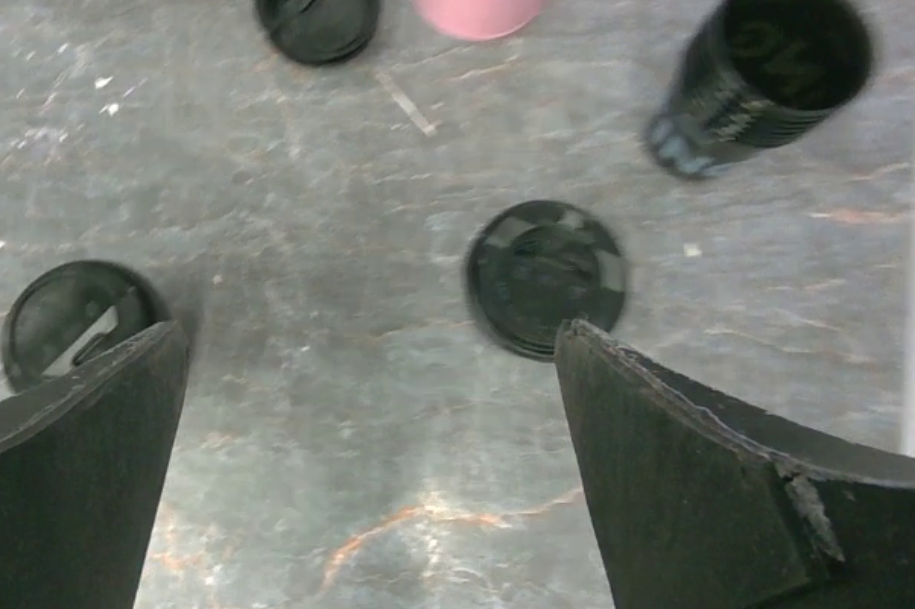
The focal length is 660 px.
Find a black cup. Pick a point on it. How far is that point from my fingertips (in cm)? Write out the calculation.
Where the fingertips would meet: pixel (369, 334), depth ~ 15.0 cm
Black cup: pixel (775, 67), depth ~ 40.9 cm
Ahead = object depth - fingertip depth = 40.9 - 15.0 = 25.9 cm
Right of the fingertips ~ 25.2 cm
Down from the fingertips ~ -13.8 cm
Total distance = sqrt(ahead**2 + right**2 + down**2) = sqrt(25.9**2 + 25.2**2 + (-13.8)**2) = 38.7 cm
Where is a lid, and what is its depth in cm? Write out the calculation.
Location: (543, 261)
Edges: (475, 314), (613, 241)
Span in pixels = sqrt((613 - 475)**2 + (314 - 241)**2) = 156 px
Real span ~ 8.4 cm
Depth = focal length * real span / span in pixels = 660 * 8.4 / 156 = 35.5 cm
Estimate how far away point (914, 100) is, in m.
0.49
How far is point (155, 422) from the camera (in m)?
0.13
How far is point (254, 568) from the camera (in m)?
0.41
